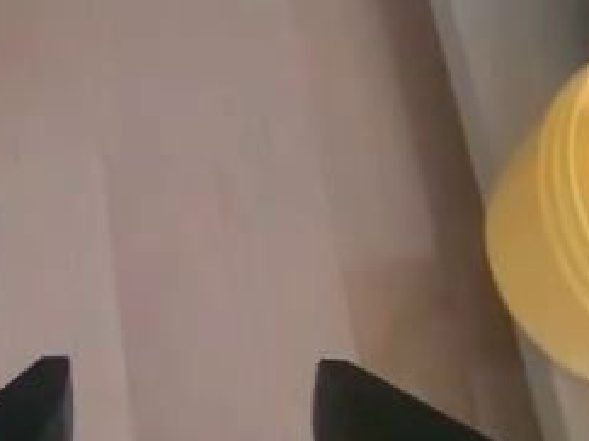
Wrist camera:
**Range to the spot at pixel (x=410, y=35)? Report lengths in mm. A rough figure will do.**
382 mm.

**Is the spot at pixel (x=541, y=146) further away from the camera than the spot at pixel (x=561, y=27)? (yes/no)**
No.

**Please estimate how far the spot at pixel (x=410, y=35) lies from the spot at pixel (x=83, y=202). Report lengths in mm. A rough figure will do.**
175 mm.

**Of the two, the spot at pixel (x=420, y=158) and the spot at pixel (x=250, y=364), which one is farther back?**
The spot at pixel (x=420, y=158).

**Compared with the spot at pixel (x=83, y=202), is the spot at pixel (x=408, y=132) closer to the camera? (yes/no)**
No.

